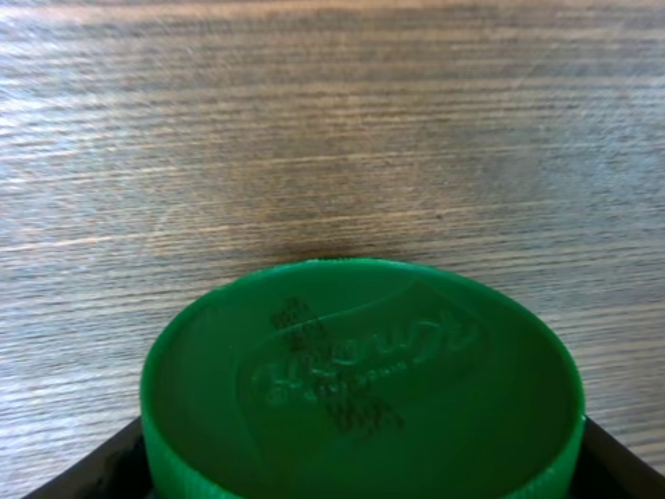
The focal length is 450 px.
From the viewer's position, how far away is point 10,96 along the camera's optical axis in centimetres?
9.7

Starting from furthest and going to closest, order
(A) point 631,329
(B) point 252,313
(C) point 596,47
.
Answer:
1. (A) point 631,329
2. (C) point 596,47
3. (B) point 252,313

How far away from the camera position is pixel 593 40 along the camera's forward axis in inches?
4.13

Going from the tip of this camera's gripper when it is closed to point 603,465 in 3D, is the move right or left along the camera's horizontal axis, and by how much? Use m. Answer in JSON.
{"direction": "right", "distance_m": 0.032}

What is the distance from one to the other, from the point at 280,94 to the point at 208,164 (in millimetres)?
23

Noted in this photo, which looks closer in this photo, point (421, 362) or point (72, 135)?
point (421, 362)

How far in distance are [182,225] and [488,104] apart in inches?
3.10

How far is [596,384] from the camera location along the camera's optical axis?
0.135 m

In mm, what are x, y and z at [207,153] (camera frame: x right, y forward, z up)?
(-28, 104, 22)

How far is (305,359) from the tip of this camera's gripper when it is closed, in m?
0.027

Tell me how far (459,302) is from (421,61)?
0.056 metres

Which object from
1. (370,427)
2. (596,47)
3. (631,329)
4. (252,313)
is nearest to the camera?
(370,427)

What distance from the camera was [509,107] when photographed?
4.24 inches

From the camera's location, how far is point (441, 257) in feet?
0.384

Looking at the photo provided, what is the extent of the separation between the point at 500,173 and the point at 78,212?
0.332 feet

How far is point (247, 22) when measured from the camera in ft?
0.319

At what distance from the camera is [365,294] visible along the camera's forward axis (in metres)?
0.088

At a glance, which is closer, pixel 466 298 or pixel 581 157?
pixel 466 298

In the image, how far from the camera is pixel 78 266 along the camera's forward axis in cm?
10.9

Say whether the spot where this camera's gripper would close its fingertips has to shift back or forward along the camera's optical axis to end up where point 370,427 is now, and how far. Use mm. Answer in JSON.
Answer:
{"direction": "back", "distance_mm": 32}

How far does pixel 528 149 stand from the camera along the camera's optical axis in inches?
4.37

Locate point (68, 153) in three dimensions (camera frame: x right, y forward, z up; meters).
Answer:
(-0.057, 0.101, 0.021)

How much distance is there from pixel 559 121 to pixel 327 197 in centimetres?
6.2

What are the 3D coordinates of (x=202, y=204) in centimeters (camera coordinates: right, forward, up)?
(-3.0, 10.7, 1.0)

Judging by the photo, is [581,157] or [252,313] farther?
[581,157]

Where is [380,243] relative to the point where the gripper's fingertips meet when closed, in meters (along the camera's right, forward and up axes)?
(0.007, 0.019, 0.036)

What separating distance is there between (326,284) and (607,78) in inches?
3.46
